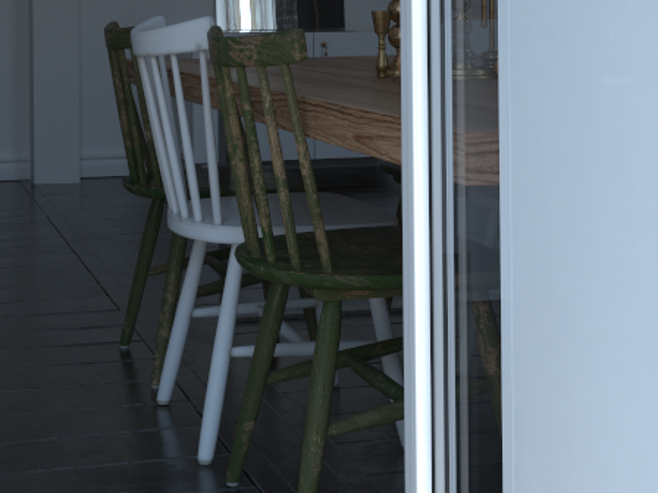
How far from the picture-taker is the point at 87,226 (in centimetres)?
505

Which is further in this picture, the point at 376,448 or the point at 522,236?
the point at 522,236

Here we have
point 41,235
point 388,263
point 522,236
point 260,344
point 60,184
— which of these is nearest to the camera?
point 388,263

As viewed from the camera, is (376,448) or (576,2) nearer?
(376,448)

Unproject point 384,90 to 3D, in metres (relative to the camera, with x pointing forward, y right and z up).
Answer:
(2.23, 0.10, 0.27)

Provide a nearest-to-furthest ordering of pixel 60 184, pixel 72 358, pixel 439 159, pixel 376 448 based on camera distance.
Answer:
pixel 376 448
pixel 72 358
pixel 60 184
pixel 439 159

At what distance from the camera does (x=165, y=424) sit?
2755 millimetres

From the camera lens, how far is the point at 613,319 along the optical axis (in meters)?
14.9

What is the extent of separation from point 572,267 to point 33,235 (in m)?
10.4

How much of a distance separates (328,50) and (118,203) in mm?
1315

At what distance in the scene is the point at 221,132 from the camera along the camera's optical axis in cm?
355

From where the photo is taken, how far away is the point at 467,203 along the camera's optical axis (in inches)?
518

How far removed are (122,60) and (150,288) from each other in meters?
1.17

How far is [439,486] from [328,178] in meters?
1.57

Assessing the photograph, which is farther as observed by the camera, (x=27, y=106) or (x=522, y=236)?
(x=522, y=236)

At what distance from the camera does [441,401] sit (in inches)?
269

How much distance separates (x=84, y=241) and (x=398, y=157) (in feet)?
10.5

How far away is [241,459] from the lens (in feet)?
7.93

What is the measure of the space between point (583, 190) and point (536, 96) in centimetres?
119

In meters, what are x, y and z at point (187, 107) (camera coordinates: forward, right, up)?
(6.18, -0.67, 0.65)

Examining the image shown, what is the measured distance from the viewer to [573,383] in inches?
570

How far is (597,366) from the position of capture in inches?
578

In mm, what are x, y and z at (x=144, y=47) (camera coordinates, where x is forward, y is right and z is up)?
(2489, -357, 382)
